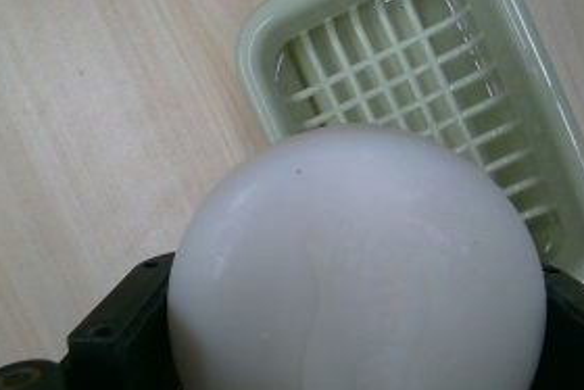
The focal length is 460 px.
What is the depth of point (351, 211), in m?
0.07
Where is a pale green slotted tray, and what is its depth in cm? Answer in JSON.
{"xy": [428, 63], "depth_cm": 14.7}
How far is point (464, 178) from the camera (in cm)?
7.0
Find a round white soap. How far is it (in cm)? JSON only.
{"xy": [357, 303], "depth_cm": 6.6}
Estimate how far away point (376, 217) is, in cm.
6.6
